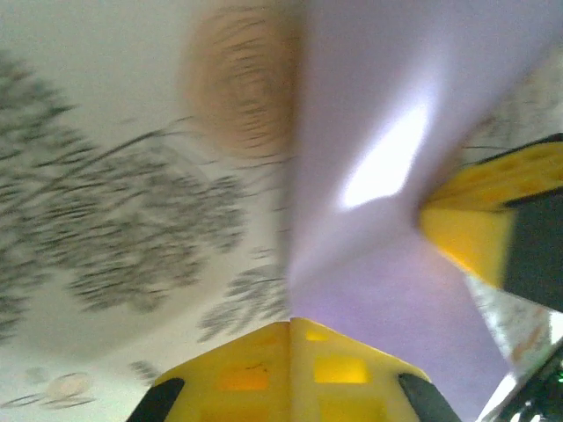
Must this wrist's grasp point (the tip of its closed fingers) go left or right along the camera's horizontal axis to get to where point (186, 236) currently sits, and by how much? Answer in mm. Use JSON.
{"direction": "left", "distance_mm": 29}

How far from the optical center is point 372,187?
131 mm

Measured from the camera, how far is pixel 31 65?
64 millimetres

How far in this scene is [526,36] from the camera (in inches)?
6.39

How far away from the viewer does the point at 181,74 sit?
8.0cm

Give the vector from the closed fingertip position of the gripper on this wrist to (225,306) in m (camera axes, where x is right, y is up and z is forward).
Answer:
(-0.020, 0.004, 0.014)

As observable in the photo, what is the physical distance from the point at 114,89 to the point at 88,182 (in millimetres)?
21

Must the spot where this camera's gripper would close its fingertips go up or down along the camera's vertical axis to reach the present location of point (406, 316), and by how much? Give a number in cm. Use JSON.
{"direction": "down", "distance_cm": 1.9}

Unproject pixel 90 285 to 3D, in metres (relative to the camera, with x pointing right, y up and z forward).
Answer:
(-0.047, -0.018, 0.082)

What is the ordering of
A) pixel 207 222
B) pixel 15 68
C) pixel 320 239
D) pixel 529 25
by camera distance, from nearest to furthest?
pixel 15 68 → pixel 207 222 → pixel 320 239 → pixel 529 25

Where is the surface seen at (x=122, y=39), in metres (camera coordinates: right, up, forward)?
(-0.034, 0.036, 0.071)

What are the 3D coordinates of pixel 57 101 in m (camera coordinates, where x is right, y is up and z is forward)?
(-0.046, 0.022, 0.068)

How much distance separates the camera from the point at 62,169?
0.072m

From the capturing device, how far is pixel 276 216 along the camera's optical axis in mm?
109

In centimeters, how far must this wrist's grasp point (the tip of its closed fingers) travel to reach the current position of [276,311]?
2.8

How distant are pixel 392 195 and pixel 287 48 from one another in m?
0.074

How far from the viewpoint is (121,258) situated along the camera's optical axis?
8.5 centimetres

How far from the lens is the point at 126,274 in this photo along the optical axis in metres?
0.087

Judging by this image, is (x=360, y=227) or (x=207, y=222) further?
(x=360, y=227)

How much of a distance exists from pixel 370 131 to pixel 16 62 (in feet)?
0.326

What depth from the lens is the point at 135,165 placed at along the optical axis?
0.263 ft

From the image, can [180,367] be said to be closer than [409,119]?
Yes

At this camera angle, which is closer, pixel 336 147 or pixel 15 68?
pixel 15 68

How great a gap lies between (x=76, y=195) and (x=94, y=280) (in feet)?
0.071

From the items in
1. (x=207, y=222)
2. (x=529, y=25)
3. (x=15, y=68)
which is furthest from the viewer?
(x=529, y=25)

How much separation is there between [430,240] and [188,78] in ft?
0.395

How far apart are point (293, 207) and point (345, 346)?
0.049 metres
